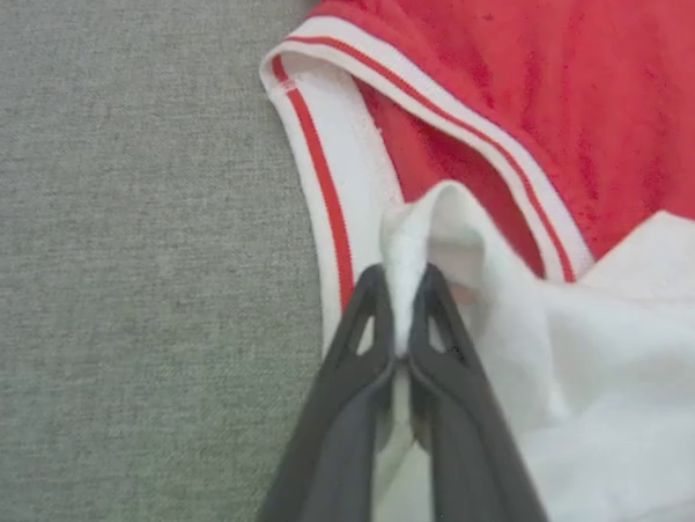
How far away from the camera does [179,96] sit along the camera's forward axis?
6.32 inches

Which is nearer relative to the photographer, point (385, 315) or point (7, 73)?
point (385, 315)

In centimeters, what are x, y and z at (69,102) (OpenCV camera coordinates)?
(-7.9, -4.5, 16.2)

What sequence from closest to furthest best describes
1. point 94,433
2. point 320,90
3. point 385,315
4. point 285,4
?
point 385,315, point 94,433, point 320,90, point 285,4

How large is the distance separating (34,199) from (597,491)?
0.15 metres

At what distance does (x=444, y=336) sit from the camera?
0.297ft

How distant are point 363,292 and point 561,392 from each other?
0.04 meters

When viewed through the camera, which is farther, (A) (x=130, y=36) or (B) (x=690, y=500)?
(A) (x=130, y=36)

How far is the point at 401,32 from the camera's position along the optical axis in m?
0.16

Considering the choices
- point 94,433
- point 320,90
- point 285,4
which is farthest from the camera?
point 285,4

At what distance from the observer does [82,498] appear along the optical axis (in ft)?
0.38

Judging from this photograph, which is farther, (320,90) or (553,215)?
(320,90)

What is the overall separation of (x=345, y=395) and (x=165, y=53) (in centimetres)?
13.4

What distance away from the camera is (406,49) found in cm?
15.7

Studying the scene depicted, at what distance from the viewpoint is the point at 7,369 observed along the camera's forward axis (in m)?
0.13

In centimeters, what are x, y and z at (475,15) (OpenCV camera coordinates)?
(3.9, -7.4, 16.6)

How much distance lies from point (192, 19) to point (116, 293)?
0.09 metres

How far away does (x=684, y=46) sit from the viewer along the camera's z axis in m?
0.16

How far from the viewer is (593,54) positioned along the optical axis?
0.533 feet

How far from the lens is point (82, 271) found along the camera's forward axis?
137mm

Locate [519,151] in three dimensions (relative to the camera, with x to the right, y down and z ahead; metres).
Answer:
(0.045, -0.029, 0.143)

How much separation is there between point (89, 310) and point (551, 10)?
0.16 meters
